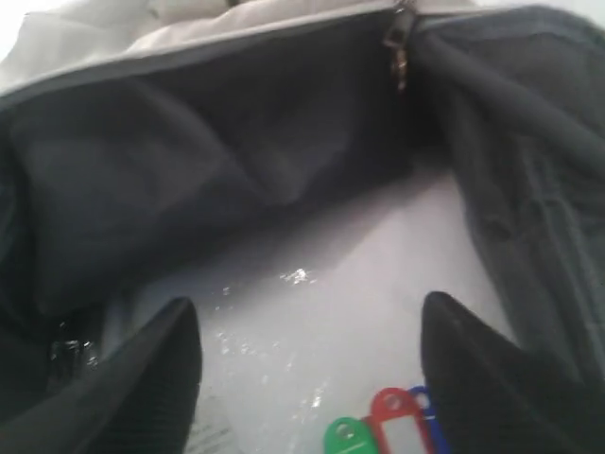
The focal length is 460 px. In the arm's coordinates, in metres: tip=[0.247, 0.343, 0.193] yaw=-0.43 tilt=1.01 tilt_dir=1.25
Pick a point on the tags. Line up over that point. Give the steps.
Tags: at (383, 430)
Spot straight below the gripper: (341, 435)
Gap right in the image ≈ 0.019 m
Gap up in the image ≈ 0.002 m
Image right, in the arm's axes = (cos(yaw), sin(yaw)) = (cos(-0.43), sin(-0.43)) = (0.909, -0.417)
Image up, in the arm's axes = (-sin(yaw), cos(yaw)) = (0.417, 0.909)
Move = gap right × image right + gap up × image up = 0.019 × (0.909, -0.417) + 0.002 × (0.417, 0.909) = (0.018, -0.006) m
New position = tip + move = (0.247, 0.343) + (0.018, -0.006) = (0.265, 0.337) m
Length of the move = √(0.018² + (-0.006)²) = 0.019 m
Lined up before moving (within 0.02 m)? 0.019 < 0.02, so yes
